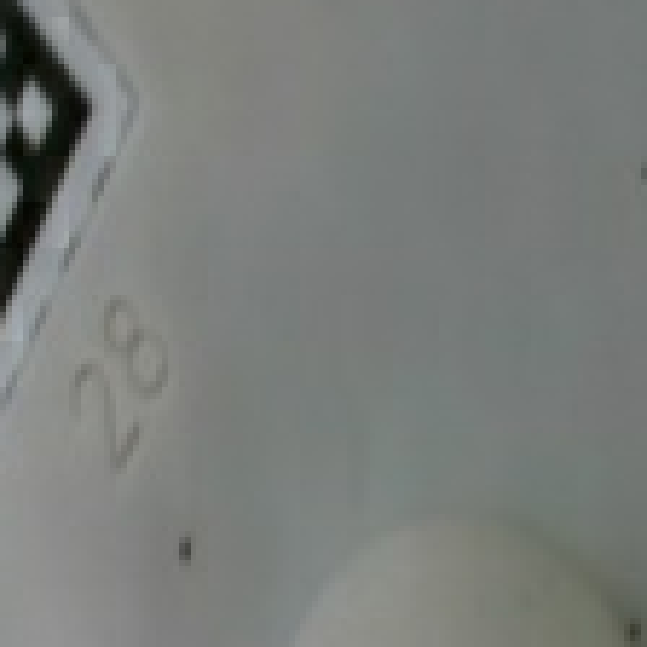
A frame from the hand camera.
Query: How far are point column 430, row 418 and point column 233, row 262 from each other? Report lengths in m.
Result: 0.020 metres.
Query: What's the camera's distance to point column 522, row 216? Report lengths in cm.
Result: 8.1 centimetres.
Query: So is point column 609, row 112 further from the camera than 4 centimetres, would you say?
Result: Yes.
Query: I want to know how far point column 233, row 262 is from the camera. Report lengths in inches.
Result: 3.3 inches.
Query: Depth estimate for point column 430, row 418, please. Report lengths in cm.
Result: 8.4 centimetres.
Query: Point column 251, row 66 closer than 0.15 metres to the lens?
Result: Yes.
